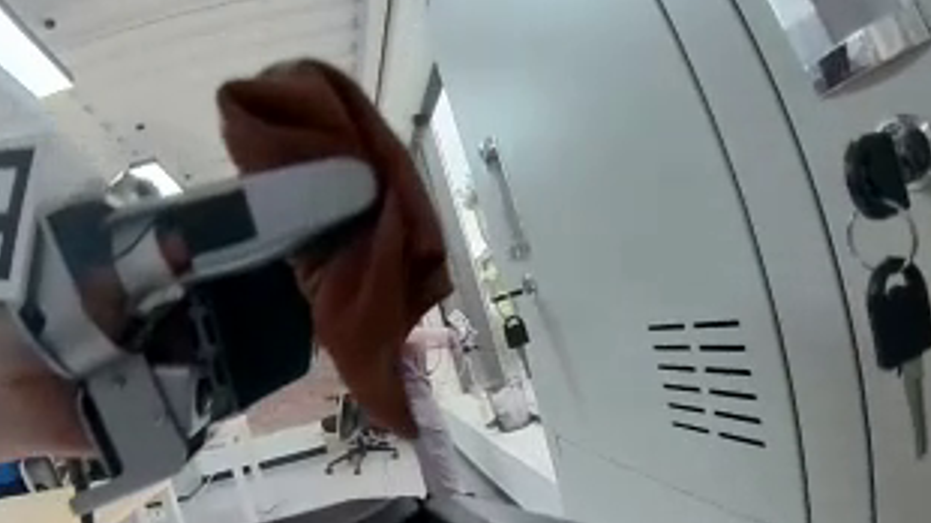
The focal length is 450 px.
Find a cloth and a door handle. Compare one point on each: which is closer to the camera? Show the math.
Cloth: pixel (367, 284), depth ~ 17.0 cm
Door handle: pixel (488, 151), depth ~ 38.2 cm
Depths: 17.0 < 38.2
Closer: cloth
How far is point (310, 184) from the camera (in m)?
0.17
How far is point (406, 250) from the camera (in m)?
0.18
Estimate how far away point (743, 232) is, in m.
0.16
